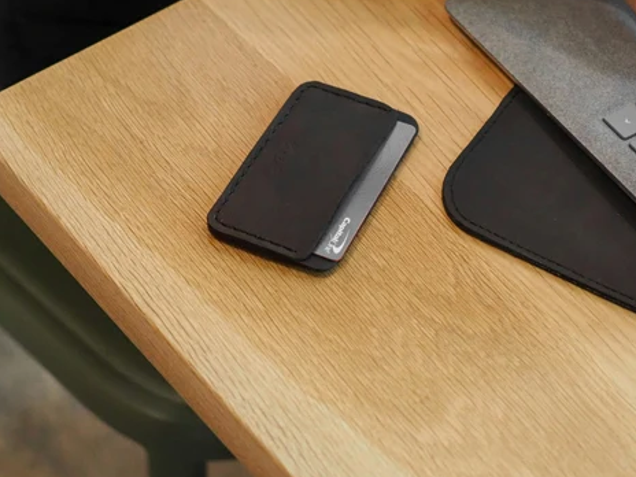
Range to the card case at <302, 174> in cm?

74.0 centimetres

